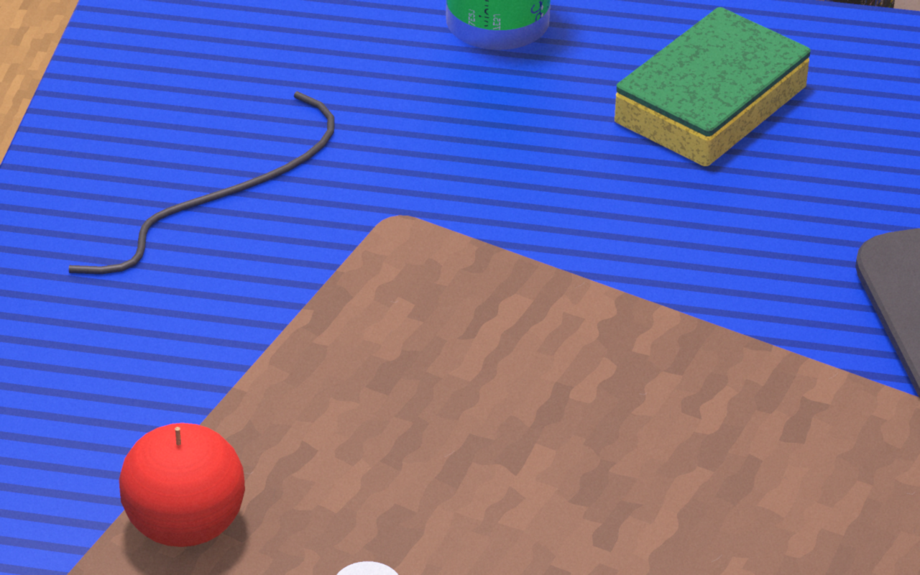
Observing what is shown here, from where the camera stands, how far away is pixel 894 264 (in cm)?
148.0

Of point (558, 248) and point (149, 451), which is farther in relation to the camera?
point (558, 248)

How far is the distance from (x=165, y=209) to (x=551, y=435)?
282mm

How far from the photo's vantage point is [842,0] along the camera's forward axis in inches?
97.22

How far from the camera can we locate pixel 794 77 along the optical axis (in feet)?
5.258

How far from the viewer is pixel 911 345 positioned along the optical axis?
1430mm

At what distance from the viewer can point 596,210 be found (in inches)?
60.33

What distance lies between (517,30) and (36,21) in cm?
157.9

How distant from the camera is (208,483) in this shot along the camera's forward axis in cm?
129.2

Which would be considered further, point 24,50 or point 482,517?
point 24,50

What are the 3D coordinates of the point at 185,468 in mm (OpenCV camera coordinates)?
(-134, 88, 1291)

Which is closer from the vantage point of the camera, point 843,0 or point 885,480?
point 885,480

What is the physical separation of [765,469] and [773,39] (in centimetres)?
34.4

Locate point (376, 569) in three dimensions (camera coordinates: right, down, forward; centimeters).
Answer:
(-3.6, 12.0, 112.7)

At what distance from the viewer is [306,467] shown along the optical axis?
136.9 centimetres

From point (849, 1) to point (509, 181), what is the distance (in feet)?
3.261

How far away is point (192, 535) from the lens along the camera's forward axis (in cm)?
130.0

